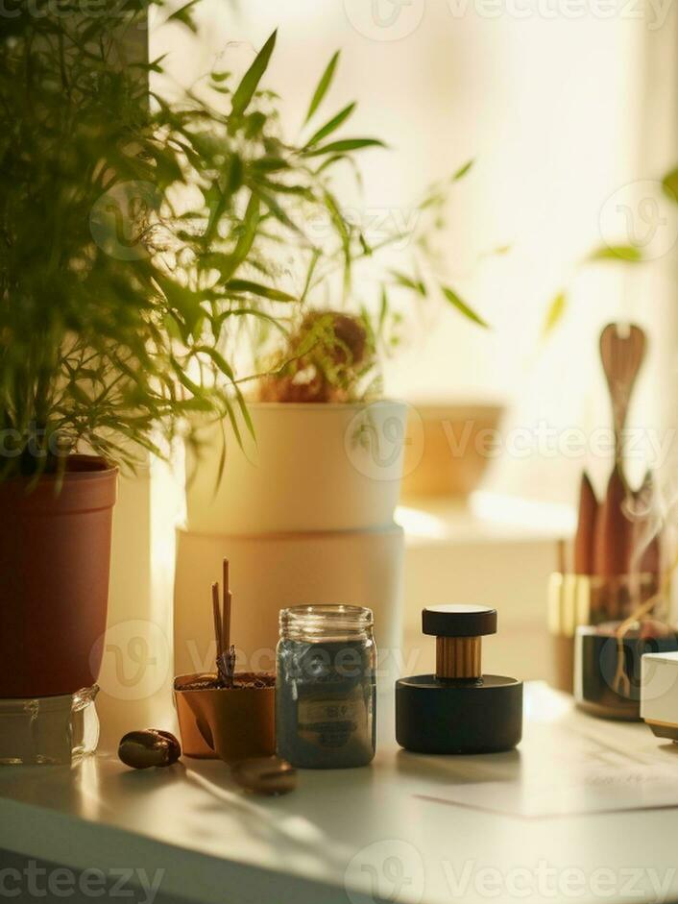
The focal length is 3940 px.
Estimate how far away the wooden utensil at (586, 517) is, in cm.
258.2
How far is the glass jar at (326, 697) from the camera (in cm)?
229.1
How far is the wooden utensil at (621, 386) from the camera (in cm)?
257.0
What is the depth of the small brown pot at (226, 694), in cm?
230.3
